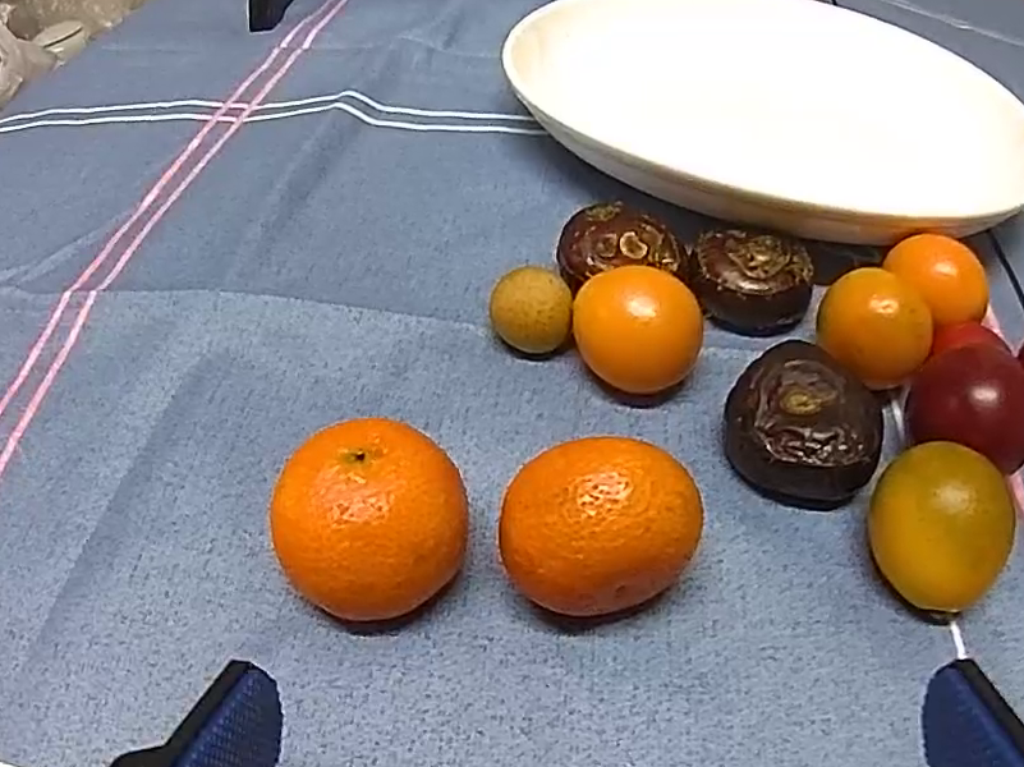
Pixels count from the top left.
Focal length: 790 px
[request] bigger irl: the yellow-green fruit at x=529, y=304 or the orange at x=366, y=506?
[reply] the orange
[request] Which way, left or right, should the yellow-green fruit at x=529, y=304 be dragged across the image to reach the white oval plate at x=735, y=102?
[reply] right
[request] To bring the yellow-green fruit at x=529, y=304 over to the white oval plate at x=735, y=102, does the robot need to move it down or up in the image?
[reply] up
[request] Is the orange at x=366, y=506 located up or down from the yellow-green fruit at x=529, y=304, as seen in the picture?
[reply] down
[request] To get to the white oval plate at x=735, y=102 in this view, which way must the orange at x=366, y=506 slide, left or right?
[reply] right
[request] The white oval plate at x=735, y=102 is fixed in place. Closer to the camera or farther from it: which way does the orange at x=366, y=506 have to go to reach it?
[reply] farther
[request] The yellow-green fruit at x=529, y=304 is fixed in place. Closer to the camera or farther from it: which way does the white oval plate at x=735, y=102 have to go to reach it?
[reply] closer
